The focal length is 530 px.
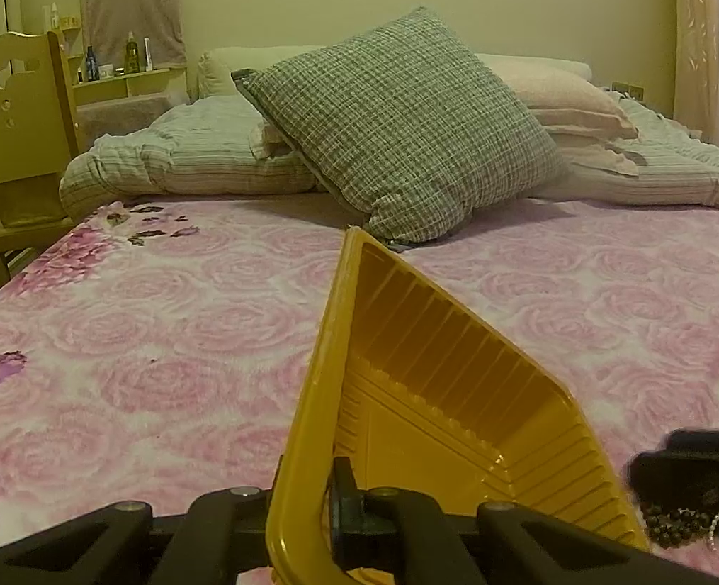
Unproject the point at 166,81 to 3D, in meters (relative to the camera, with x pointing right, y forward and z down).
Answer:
(-0.743, 1.879, -0.852)

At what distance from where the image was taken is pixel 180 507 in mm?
297

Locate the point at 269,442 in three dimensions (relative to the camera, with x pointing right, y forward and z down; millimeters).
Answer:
(-63, 358, 105)

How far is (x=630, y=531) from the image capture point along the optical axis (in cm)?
23.4

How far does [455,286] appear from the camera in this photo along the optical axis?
62.0 centimetres

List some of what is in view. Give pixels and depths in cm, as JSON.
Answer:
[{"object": "pink floral bedspread", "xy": [120, 351], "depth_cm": 46.9}, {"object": "grey checked cushion", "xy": [403, 124], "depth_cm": 74.5}, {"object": "yellow plastic tray", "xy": [445, 386], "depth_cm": 35.7}, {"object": "wooden chair", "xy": [6, 124], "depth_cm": 107.6}]

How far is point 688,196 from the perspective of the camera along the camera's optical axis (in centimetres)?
96.6

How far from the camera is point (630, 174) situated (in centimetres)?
94.0

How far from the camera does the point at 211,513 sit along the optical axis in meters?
0.086

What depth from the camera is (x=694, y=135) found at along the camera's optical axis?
5.559ft

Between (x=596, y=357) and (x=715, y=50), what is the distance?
1.943 metres

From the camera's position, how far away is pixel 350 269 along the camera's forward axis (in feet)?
0.899

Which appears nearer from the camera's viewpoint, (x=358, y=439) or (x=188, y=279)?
(x=358, y=439)

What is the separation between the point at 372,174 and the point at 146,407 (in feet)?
1.541

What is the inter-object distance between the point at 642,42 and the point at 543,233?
1.838 metres

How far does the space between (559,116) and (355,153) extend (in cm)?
46.5

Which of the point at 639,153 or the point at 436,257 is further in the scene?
the point at 639,153

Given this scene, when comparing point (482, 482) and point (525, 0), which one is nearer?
point (482, 482)
